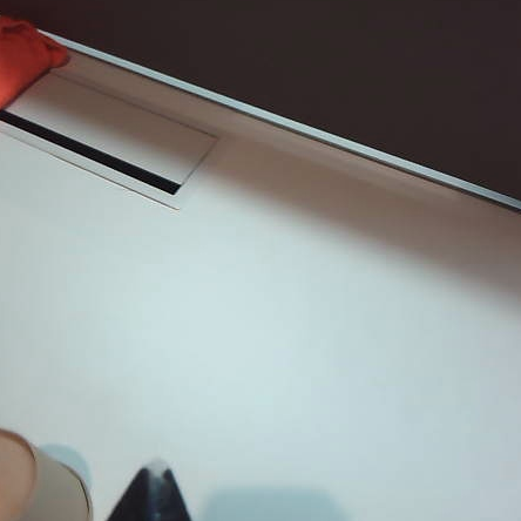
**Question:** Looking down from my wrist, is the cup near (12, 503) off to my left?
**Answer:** yes

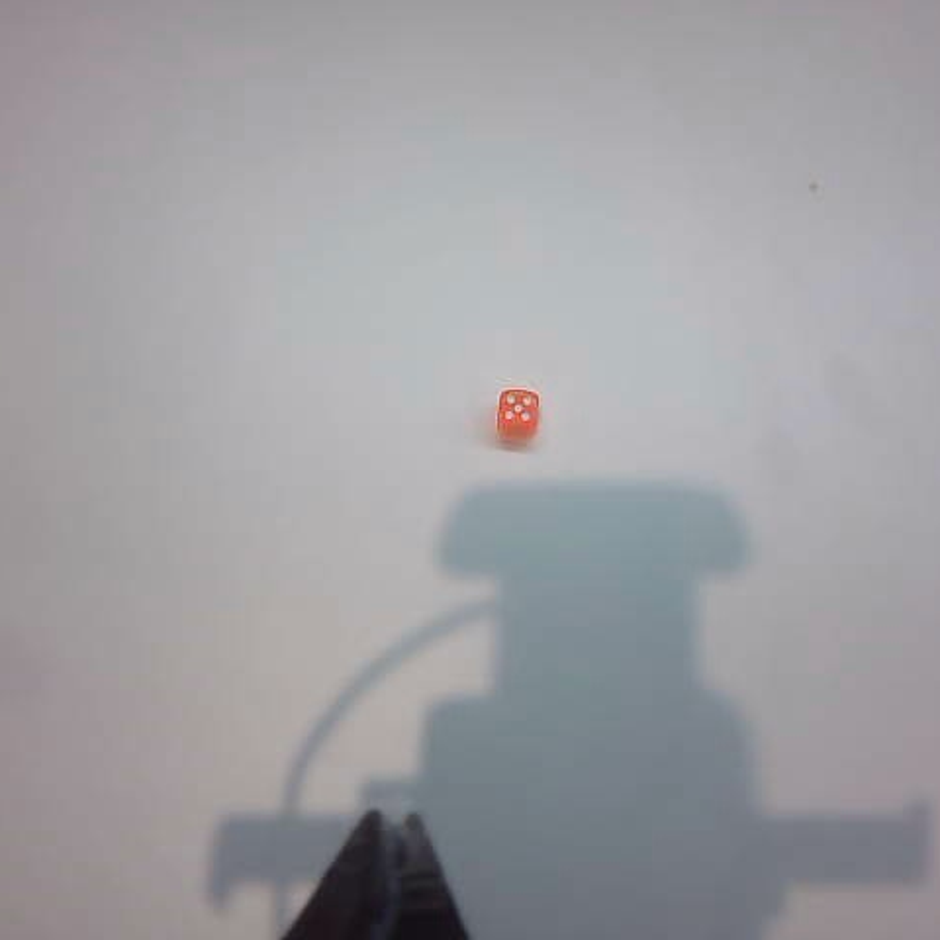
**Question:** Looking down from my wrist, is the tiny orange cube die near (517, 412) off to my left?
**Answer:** no

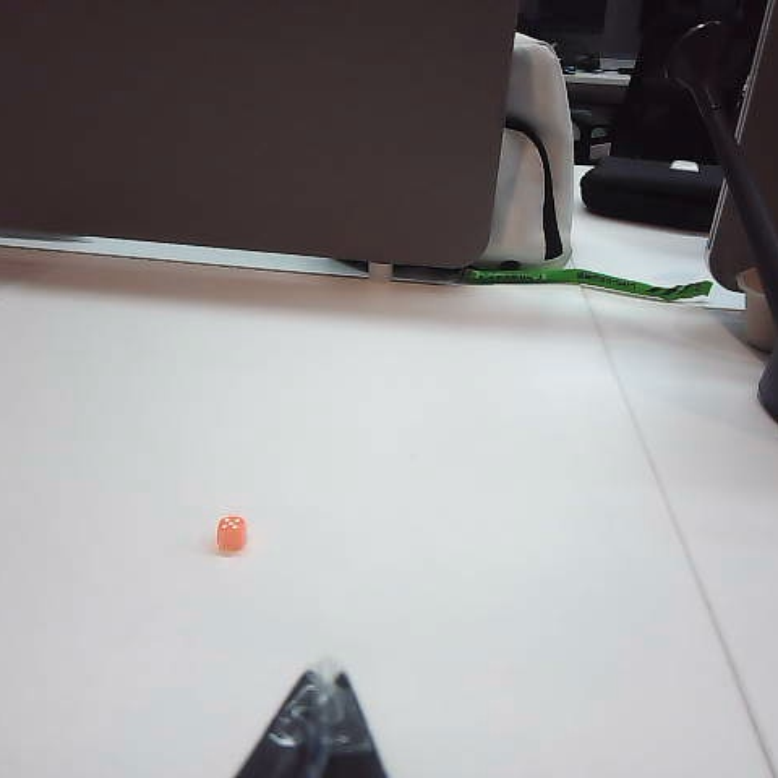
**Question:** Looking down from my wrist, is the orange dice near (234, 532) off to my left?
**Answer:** yes

